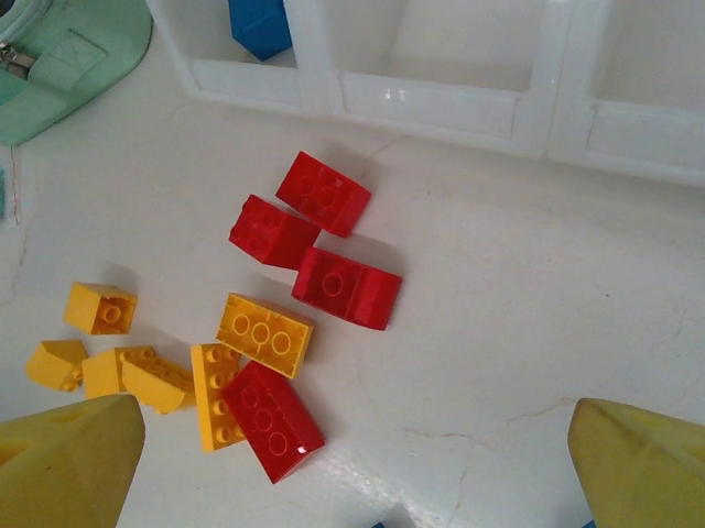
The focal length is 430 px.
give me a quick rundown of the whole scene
Red and yellow toy building bricks are scattered on a whitish surface, with white open bins along the top and a blue piece in the left one. A mint green item with a zipper is in the top left corner. Two yellowish gripper fingers show at the bottom left and right, with bits of blue at the bottom edge.
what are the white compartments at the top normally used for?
They're normally used for storing or sorting small items.
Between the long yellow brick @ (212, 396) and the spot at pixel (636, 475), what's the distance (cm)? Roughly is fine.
23
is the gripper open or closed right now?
The gripper is open, with its two fingers wide apart.
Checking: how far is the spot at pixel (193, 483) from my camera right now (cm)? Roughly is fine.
30
